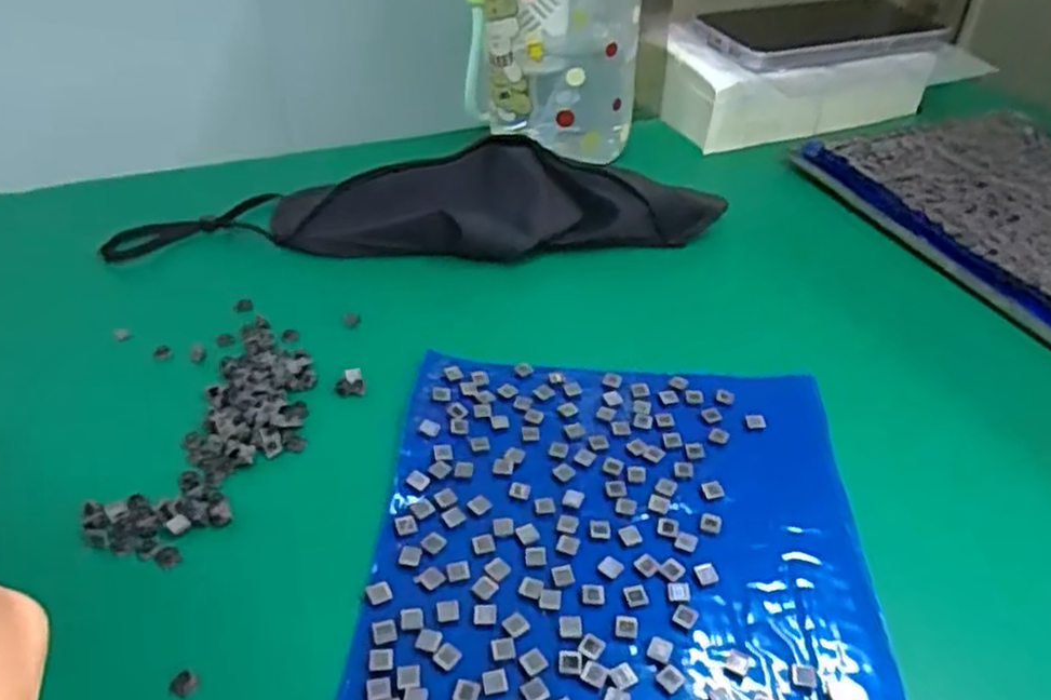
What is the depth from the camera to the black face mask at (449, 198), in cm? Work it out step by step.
Opposite edges: (125, 229), (719, 221)
True size parallel to the image plane ≈ 28.3 cm
Apparent size = √((719 − 125)² + (229 − 221)²) = 594 px
Focal length ≈ 790 px
Distance = focal length × true size / apparent size = 790 × 28.3 / 594 = 37.6 cm
